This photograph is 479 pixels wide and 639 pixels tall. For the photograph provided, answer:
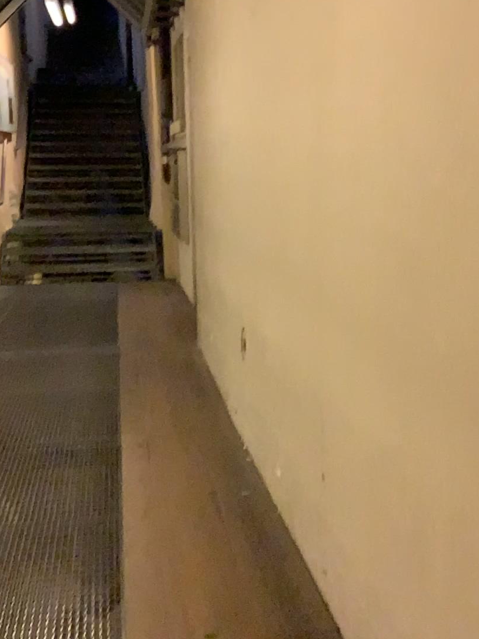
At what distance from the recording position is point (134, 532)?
3444mm

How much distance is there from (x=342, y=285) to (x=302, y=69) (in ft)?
2.59

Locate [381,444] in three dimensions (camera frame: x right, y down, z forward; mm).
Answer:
(317, 277, 2087)

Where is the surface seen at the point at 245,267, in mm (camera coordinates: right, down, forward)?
(24, -215, 3882)

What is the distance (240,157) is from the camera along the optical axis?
12.9ft

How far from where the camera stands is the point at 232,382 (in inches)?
179

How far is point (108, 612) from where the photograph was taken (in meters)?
2.85

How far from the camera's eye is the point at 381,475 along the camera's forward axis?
2098mm

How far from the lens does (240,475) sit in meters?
4.01

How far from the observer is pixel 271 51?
128 inches

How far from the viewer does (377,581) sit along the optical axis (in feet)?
7.12

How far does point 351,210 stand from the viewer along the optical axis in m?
2.27

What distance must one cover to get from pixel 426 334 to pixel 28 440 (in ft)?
10.4

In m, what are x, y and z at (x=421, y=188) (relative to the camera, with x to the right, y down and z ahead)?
(0.35, -0.25, 1.79)
